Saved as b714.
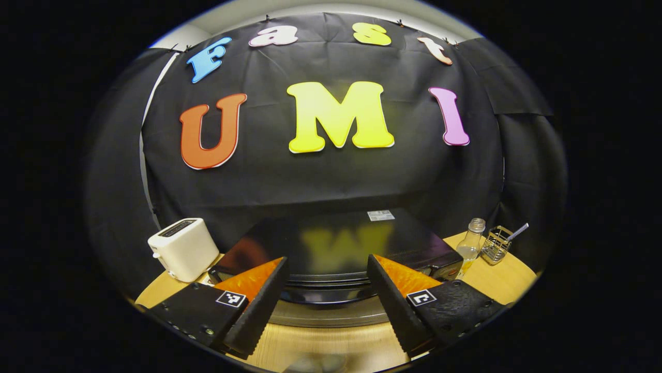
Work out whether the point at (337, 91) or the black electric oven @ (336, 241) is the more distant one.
The point at (337, 91)

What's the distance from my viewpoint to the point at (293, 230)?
Around 10.6 inches

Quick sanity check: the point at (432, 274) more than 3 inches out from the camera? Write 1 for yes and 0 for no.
1

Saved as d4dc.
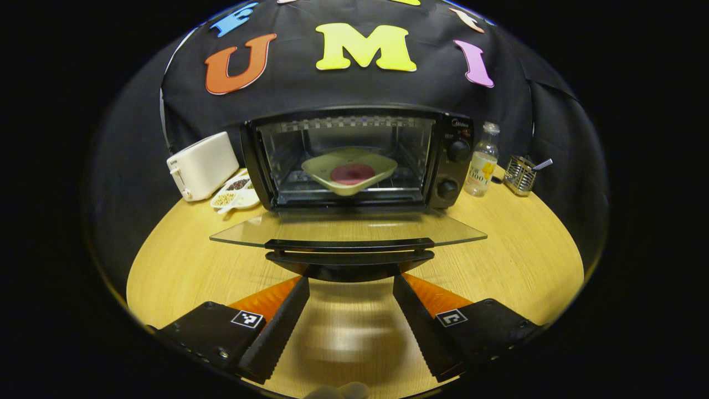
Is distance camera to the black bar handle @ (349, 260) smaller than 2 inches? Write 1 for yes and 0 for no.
0

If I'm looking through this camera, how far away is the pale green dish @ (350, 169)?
Around 12.0 inches

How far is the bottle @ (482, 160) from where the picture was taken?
Around 10.7 inches

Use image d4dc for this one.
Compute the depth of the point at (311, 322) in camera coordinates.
Around 5.8 inches

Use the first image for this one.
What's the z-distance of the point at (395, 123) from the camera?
Around 17.8 inches

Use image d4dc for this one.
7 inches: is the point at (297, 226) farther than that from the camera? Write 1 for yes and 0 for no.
1

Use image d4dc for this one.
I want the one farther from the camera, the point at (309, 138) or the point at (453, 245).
The point at (309, 138)

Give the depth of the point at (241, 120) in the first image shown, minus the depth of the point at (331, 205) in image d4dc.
5.7 inches

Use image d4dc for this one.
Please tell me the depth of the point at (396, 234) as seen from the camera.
Around 10.2 inches

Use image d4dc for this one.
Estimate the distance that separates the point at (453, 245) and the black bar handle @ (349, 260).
Around 7.8 inches

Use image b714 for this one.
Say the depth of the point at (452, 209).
Around 19.4 inches

